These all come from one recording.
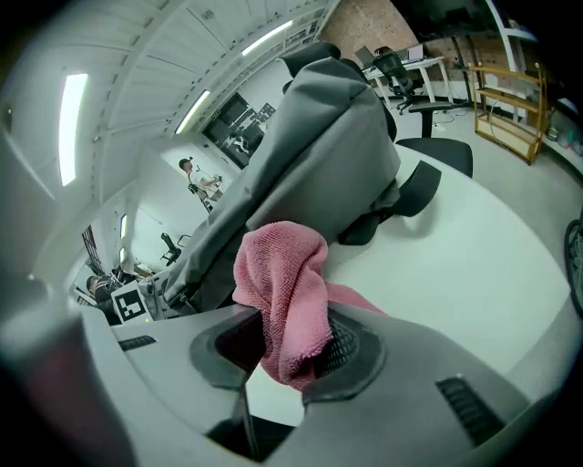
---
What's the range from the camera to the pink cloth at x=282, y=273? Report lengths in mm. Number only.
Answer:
71
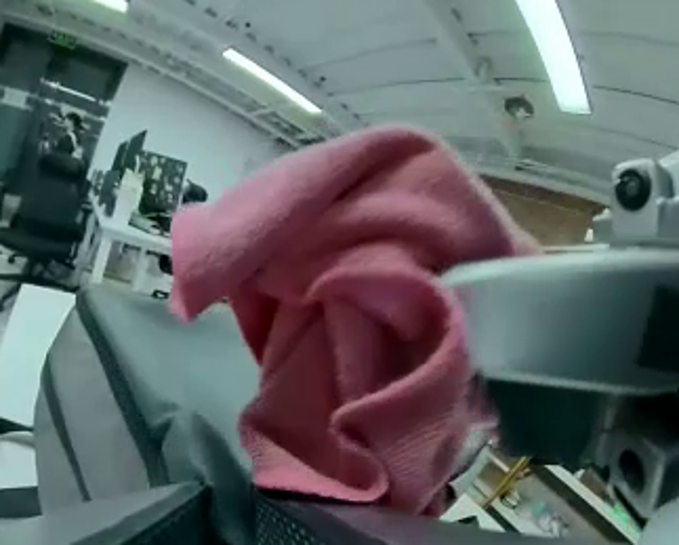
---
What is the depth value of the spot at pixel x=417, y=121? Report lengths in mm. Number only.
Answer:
3809
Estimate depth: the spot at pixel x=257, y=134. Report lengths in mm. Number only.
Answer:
5221
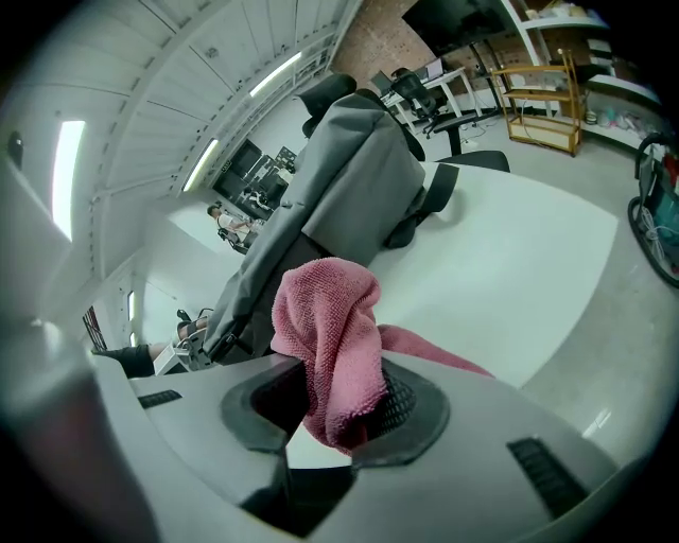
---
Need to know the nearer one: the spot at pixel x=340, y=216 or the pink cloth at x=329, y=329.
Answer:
pink cloth at x=329, y=329
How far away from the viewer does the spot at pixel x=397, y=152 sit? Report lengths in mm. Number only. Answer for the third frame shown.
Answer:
156
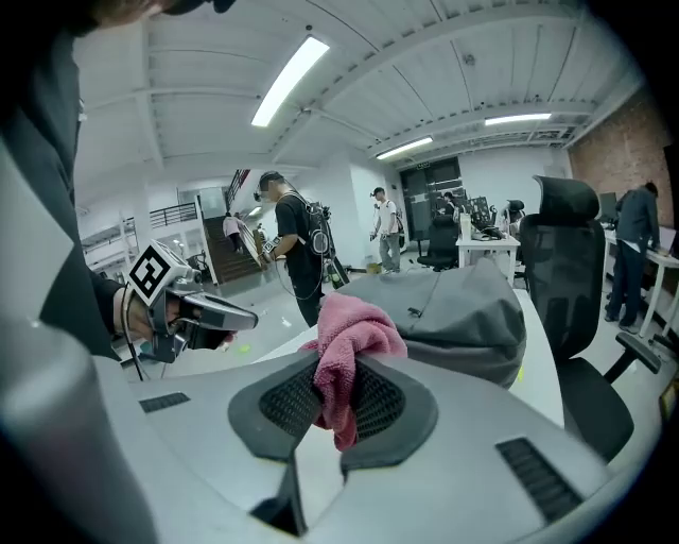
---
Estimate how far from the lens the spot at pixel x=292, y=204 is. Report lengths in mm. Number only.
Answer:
1071
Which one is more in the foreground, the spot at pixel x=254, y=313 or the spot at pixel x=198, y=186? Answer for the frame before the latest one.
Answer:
spot at pixel x=254, y=313
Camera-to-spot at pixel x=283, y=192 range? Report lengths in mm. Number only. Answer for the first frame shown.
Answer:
100
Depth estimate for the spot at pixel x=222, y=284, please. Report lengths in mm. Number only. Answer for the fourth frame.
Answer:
4175
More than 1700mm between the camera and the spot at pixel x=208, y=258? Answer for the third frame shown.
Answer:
yes
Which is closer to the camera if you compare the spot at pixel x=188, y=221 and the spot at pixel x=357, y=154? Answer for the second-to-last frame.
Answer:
spot at pixel x=357, y=154
